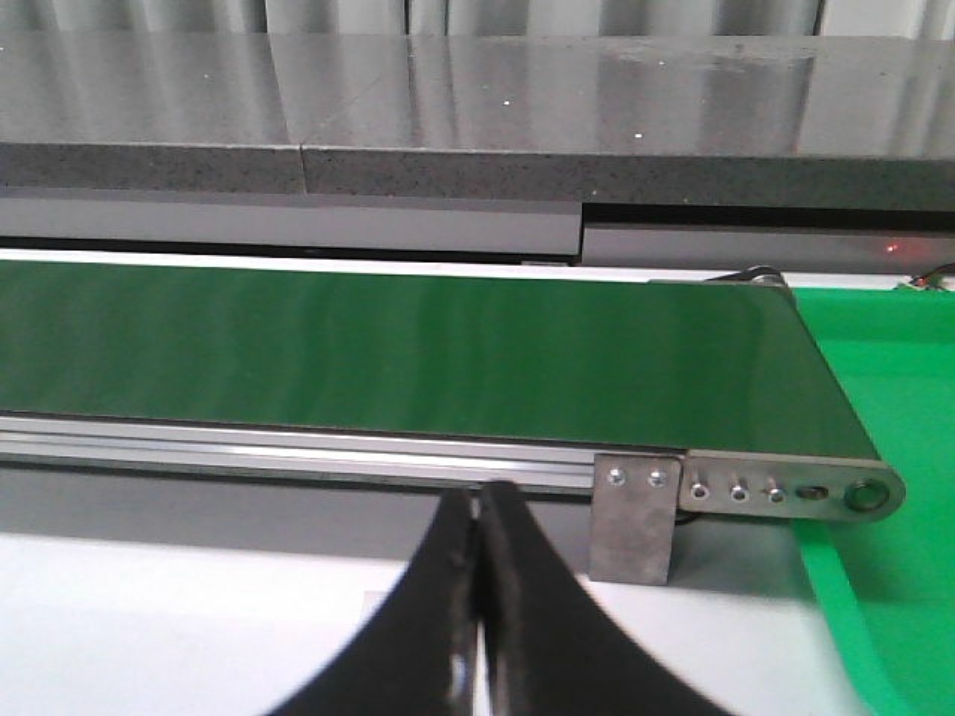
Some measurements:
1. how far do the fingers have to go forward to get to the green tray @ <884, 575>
~15.8 cm
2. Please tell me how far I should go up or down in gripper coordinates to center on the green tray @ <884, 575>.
down by 13.2 cm
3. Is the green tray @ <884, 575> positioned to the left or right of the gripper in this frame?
right
